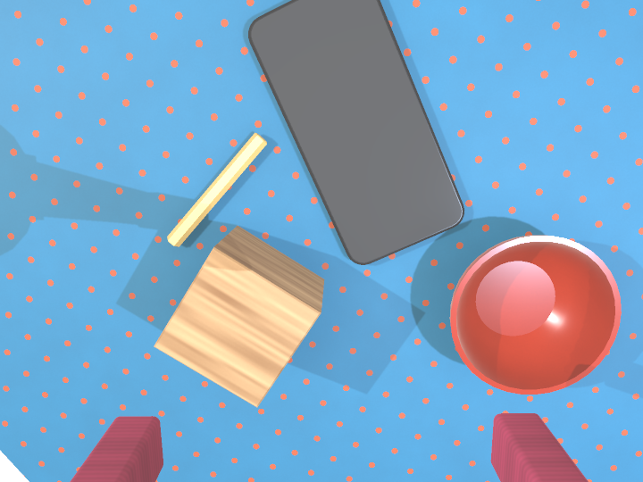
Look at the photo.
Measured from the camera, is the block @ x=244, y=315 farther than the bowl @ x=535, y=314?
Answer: nope
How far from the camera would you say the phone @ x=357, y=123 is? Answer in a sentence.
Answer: Its depth is about 280 mm.
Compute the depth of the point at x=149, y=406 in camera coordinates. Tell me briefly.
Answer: Close to 328 mm.
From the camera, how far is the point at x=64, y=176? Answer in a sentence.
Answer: Its depth is about 300 mm.
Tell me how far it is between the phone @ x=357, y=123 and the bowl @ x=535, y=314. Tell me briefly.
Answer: Around 153 mm, point to point.
